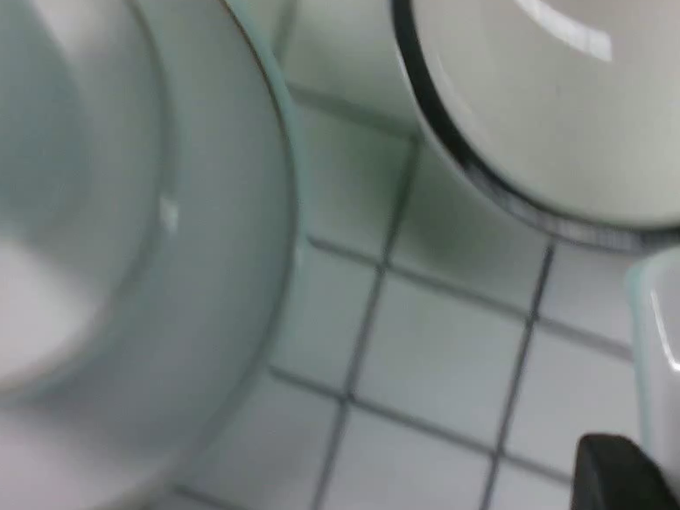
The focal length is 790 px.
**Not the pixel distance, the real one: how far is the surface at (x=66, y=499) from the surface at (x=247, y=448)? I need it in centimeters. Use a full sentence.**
The direct distance between the surface at (x=66, y=499) and the surface at (x=247, y=448) works out to 5.4 centimetres.

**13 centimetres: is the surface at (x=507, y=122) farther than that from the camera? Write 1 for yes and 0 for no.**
1

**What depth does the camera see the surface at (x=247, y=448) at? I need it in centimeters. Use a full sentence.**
The distance between the lens and the surface at (x=247, y=448) is 24.6 centimetres.

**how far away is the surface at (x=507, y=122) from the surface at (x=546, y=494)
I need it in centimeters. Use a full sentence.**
The straight-line distance between the surface at (x=546, y=494) and the surface at (x=507, y=122) is 11.4 centimetres.

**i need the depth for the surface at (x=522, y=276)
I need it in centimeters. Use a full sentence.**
Measured from the camera, the surface at (x=522, y=276) is 24.8 centimetres away.

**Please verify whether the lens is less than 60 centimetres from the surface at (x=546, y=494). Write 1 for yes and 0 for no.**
1

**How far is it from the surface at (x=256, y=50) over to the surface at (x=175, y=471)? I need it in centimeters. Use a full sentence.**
The segment joining the surface at (x=256, y=50) and the surface at (x=175, y=471) has a length of 12.7 centimetres.

